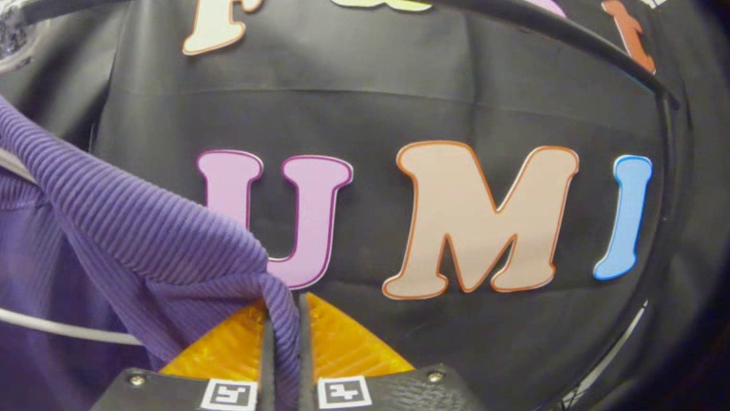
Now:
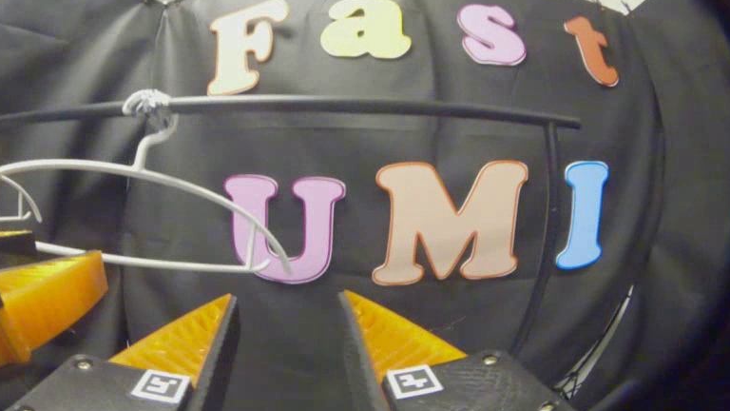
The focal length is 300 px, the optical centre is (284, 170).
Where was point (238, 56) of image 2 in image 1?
[222, 7]
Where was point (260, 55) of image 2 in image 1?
[249, 5]
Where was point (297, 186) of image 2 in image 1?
[289, 167]
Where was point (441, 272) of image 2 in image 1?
[469, 284]
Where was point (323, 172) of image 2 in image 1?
[325, 150]
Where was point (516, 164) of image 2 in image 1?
[567, 152]
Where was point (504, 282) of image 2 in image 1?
[534, 295]
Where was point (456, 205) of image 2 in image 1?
[496, 200]
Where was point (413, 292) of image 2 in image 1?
[428, 307]
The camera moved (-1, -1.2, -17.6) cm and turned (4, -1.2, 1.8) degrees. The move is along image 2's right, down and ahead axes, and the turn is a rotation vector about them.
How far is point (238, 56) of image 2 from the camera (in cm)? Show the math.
In image 1: (222, 7)
Lens distortion: too large to triangulate
Estimated depth ≈ 82.6 cm
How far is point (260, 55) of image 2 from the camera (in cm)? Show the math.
In image 1: (249, 5)
Lens distortion: too large to triangulate
Estimated depth ≈ 80.0 cm
